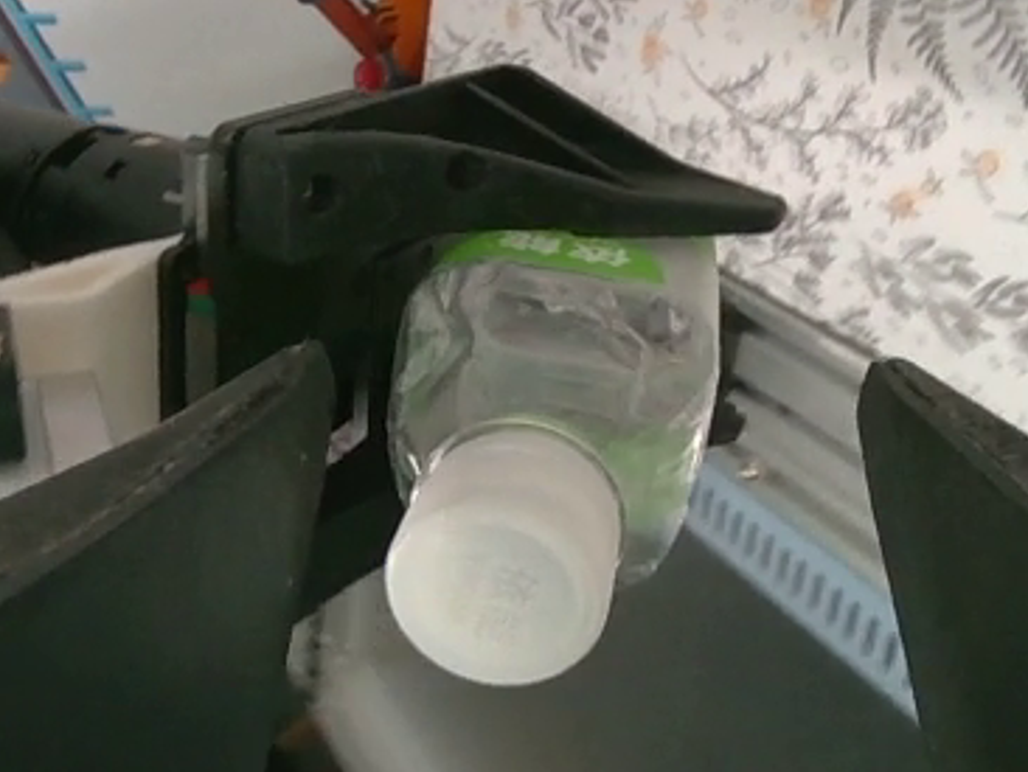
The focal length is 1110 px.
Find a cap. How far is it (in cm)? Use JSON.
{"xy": [504, 554], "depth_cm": 15.1}
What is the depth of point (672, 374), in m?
0.196
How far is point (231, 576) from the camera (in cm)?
10.9
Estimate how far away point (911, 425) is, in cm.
12.4
